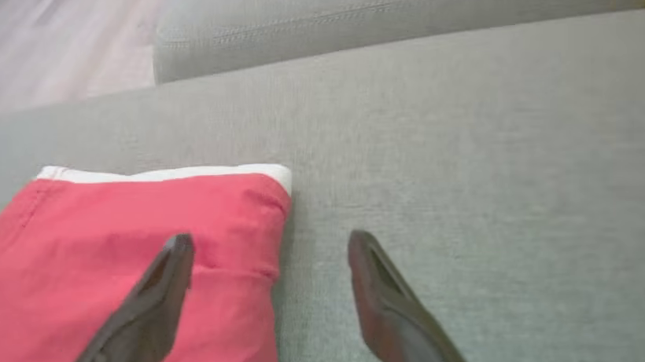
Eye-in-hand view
Question: Compared with the surface at (268, 210), is the surface at (327, 32) closer to the camera? Yes or no?
Answer: No

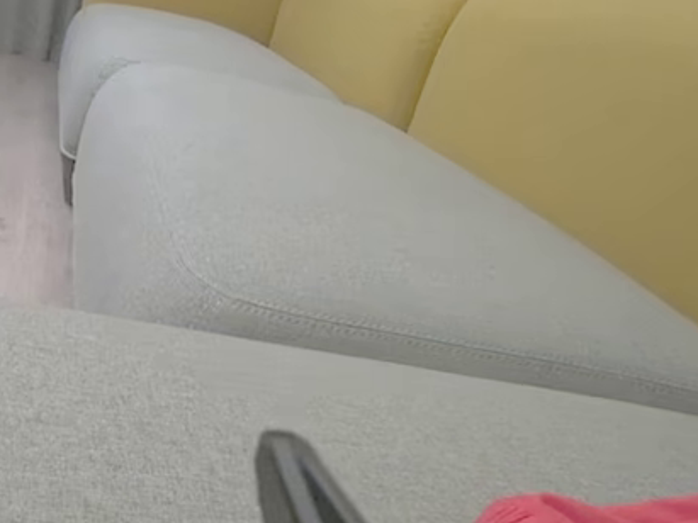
Question: Compared with the surface at (506, 401), is the surface at (442, 85) closer to the camera? Yes or no?
Answer: No

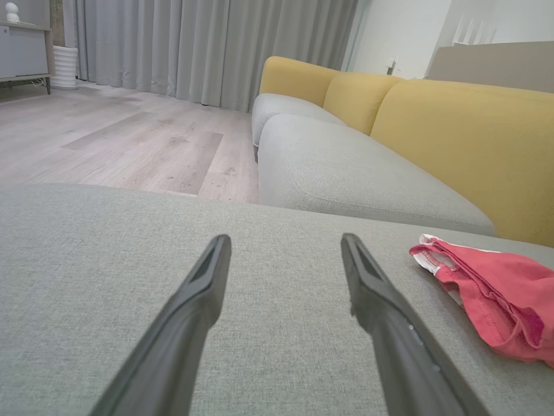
Question: Compared with the surface at (254, 74), is the surface at (516, 165) closer to the camera? Yes or no?
Answer: Yes

